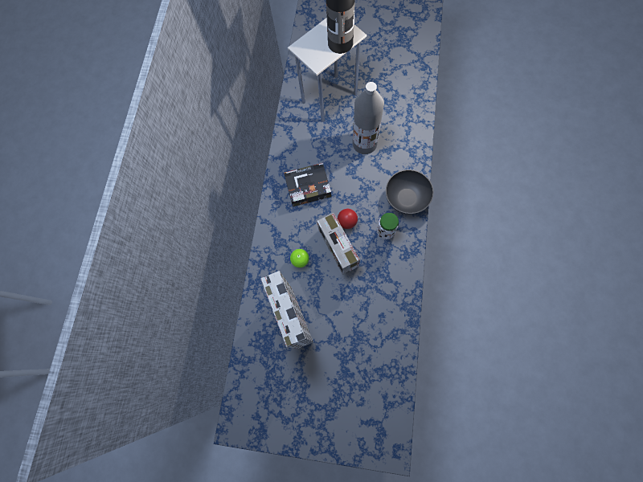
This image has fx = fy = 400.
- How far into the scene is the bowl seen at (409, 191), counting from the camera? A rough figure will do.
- Close to 1.4 meters.
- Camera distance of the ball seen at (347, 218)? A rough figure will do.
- Looks like 1.3 meters.
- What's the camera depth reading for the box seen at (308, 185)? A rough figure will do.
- 1.3 meters from the camera.
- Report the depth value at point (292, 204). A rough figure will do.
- It's about 1.3 meters away.
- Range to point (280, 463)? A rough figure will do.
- 2.0 meters.
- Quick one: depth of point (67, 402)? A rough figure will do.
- Around 0.8 meters.
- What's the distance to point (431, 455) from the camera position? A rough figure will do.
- About 2.0 meters from the camera.
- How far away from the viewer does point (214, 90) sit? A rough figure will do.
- Estimated at 1.4 meters.
